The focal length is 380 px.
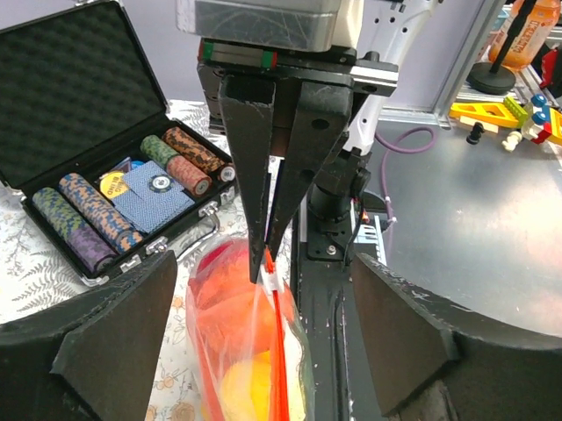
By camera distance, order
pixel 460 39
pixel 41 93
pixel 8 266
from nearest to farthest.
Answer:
pixel 8 266
pixel 41 93
pixel 460 39

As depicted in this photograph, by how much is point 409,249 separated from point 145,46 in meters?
0.62

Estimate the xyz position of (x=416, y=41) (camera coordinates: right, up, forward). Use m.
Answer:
(0.257, 0.321, 0.725)

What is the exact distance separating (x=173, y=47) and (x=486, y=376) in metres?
0.80

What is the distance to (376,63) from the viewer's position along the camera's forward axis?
0.501 ft

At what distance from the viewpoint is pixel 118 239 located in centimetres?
51.4

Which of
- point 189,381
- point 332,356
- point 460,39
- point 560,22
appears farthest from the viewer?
point 560,22

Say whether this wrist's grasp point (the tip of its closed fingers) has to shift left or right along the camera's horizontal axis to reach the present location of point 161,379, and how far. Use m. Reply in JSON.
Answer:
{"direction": "left", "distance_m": 0.135}

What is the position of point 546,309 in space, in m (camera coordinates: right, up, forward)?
(0.379, -0.141, 0.545)

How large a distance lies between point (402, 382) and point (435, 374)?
2.1 centimetres

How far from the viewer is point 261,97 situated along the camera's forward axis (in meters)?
0.14

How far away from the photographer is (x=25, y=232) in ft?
1.84

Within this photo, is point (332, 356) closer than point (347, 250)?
Yes

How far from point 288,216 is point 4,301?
1.619ft

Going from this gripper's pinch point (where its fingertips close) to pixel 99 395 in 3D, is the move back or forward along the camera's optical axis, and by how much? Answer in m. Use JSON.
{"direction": "back", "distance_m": 0.066}

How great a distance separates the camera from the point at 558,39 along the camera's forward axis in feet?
3.39

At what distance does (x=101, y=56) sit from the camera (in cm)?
60.8

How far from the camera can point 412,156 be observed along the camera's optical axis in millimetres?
735

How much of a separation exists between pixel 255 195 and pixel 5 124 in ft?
1.78

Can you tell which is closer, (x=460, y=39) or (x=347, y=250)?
(x=347, y=250)

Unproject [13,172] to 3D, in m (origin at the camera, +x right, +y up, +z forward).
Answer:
(-0.406, 0.058, 0.555)

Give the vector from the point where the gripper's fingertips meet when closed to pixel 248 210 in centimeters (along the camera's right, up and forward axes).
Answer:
(-0.9, 2.0, 4.1)

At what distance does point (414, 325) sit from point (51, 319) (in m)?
0.08

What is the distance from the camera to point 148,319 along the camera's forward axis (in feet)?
0.38

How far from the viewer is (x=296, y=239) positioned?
0.59 m

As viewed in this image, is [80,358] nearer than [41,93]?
Yes

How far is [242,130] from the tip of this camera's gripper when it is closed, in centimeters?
5.4
